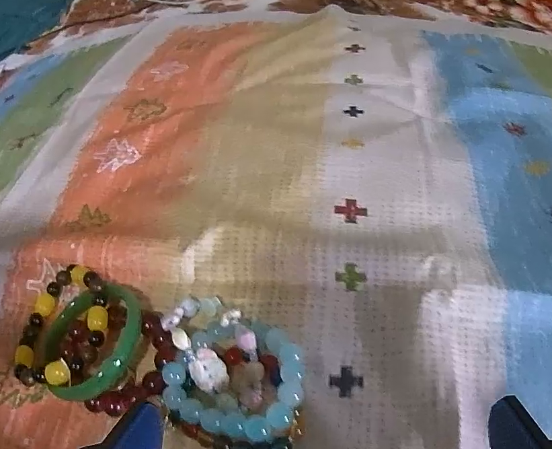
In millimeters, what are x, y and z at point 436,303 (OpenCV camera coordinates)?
(80, 39, 193)

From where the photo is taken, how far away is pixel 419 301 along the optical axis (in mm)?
196

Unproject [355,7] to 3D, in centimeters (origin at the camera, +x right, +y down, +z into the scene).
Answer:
(9.9, -31.0, 51.9)

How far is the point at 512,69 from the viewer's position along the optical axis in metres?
0.379

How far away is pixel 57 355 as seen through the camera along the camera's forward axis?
8.21 inches

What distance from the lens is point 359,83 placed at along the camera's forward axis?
0.355 m

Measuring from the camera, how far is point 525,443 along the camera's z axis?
7.3 cm

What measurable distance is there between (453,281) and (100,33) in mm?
619

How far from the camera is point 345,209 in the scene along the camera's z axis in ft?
0.828

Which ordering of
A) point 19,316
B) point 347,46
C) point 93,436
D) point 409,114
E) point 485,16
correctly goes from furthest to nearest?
point 485,16, point 347,46, point 409,114, point 19,316, point 93,436

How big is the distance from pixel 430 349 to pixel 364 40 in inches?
13.80

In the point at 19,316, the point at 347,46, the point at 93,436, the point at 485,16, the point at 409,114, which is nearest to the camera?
the point at 93,436

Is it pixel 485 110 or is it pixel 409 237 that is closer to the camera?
pixel 409 237

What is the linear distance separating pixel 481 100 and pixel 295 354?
0.287 meters

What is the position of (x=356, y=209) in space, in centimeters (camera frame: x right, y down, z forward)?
(4.9, -1.0, 25.1)

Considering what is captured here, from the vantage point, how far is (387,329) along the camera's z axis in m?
0.192

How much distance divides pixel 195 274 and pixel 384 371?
11.8 cm

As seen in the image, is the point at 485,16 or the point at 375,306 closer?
the point at 375,306

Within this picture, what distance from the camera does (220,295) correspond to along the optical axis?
0.224 m

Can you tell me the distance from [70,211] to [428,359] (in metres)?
0.269

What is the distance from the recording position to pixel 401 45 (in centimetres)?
41.1

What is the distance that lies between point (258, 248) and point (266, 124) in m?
0.133
